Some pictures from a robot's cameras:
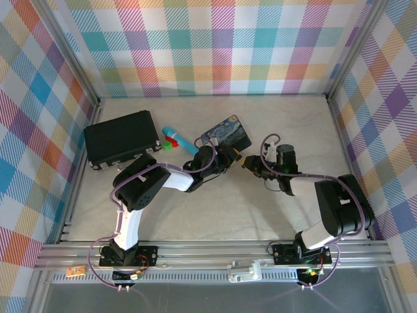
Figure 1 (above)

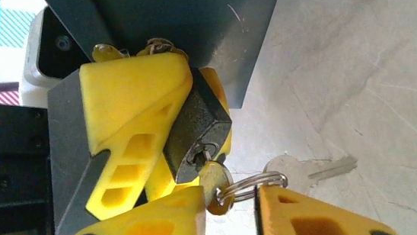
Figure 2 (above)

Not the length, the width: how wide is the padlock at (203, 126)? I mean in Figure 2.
1.8 centimetres
